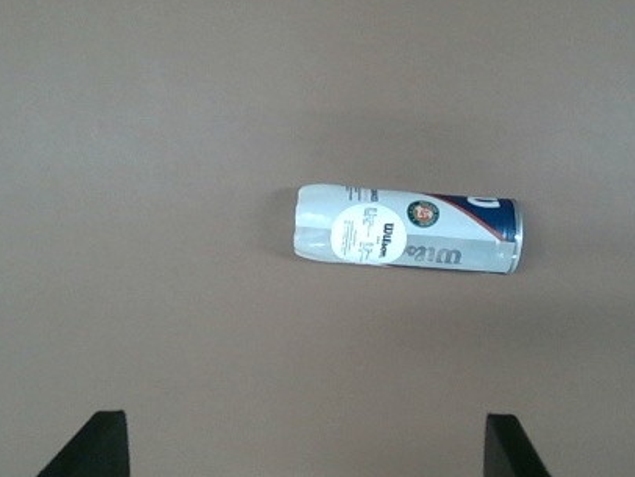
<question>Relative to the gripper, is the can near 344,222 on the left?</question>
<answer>No</answer>
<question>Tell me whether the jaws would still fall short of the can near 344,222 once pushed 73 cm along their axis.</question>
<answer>No</answer>
